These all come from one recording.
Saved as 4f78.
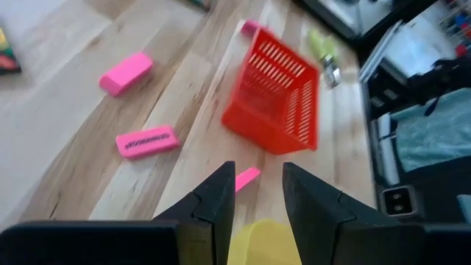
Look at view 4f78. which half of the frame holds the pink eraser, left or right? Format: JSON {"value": "left"}
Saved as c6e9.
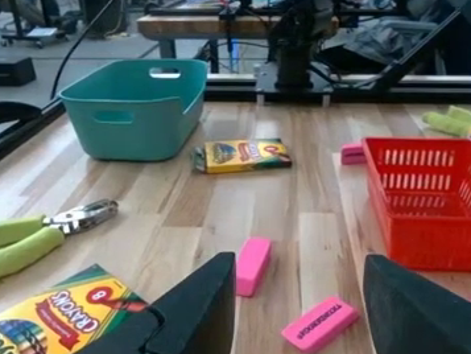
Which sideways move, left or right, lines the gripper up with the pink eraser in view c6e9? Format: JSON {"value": "right"}
